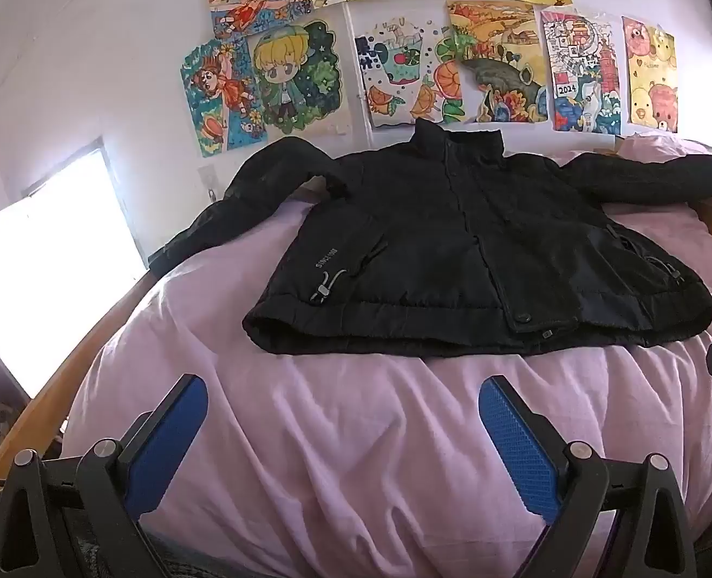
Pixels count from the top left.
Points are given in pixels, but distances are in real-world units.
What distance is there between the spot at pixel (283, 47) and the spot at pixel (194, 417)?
Roughly 95.3 cm
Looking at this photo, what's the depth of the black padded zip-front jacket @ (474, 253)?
Roughly 32.3 cm
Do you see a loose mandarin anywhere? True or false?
False
